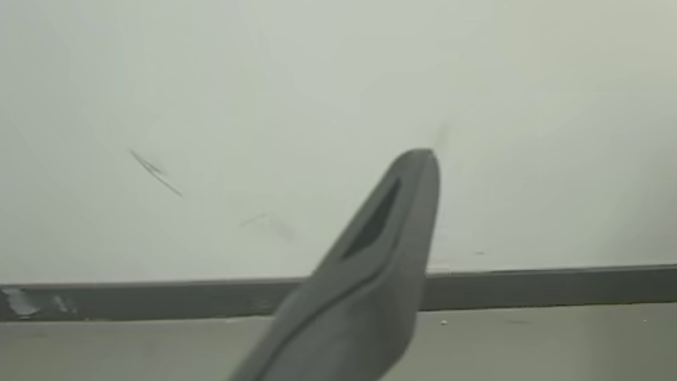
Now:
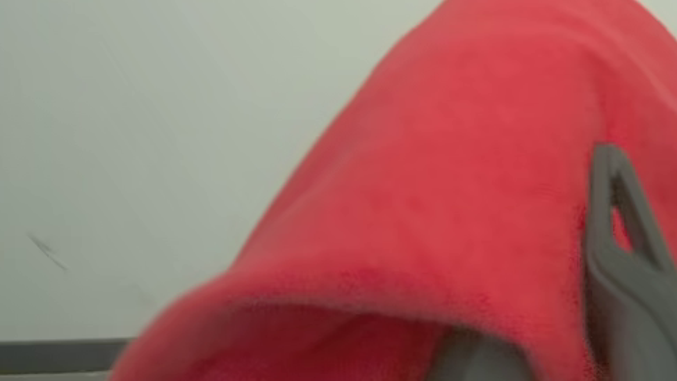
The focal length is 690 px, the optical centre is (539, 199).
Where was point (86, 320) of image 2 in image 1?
[216, 256]
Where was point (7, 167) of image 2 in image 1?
[95, 66]
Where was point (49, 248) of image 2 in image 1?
[160, 169]
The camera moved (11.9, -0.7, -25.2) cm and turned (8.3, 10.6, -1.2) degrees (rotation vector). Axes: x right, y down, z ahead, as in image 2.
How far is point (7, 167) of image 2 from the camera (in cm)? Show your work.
In image 1: (95, 66)
Lens distortion: too large to triangulate
Depth by eye: about 77.7 cm
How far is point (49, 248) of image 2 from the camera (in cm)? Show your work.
In image 1: (160, 169)
Lens distortion: too large to triangulate
Depth by eye: about 82.7 cm
